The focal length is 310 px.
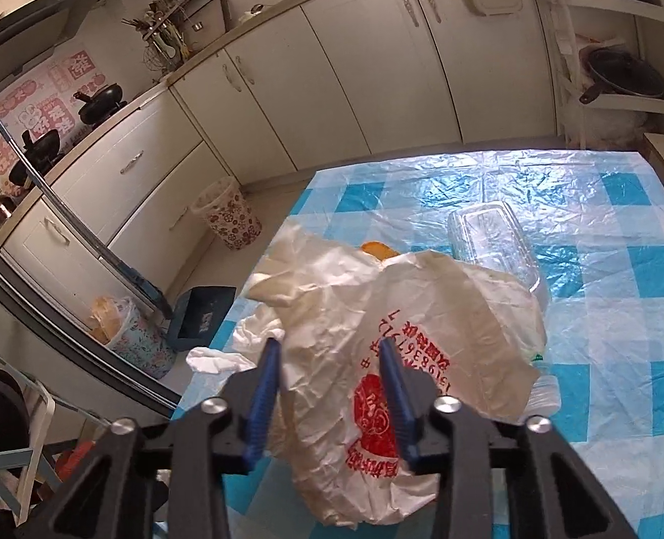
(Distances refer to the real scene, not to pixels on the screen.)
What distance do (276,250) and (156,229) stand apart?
1.209 m

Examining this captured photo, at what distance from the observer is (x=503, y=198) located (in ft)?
0.923

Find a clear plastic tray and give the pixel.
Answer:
(492,236)

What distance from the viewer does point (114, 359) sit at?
45.2 cm

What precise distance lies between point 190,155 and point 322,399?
56.08 inches

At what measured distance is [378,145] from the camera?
1119 millimetres

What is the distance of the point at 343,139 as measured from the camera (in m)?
1.148

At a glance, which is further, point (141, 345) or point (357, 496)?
point (141, 345)

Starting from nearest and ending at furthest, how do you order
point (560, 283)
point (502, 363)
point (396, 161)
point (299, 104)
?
1. point (502, 363)
2. point (560, 283)
3. point (396, 161)
4. point (299, 104)

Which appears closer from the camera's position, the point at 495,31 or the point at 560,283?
the point at 560,283

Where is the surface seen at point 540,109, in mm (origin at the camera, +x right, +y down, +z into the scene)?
(685, -526, 751)

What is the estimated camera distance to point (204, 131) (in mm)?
1284

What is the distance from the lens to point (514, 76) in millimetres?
705

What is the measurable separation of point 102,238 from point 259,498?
111.2 cm

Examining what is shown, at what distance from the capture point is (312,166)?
51.40 inches

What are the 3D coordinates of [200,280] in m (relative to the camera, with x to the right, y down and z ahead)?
(-0.556, 0.044, 1.235)

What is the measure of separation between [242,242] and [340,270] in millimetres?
1175

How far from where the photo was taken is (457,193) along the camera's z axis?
0.316m
